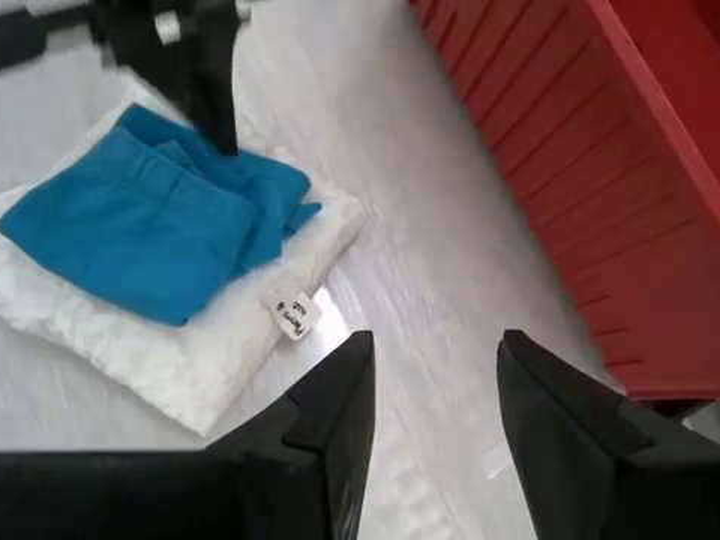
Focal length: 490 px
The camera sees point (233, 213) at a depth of 40 centimeters.
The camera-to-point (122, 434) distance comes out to 39 centimeters.
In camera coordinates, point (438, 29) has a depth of 51 centimeters.
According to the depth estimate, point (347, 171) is 50 centimeters from the camera.
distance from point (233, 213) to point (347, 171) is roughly 15 centimeters
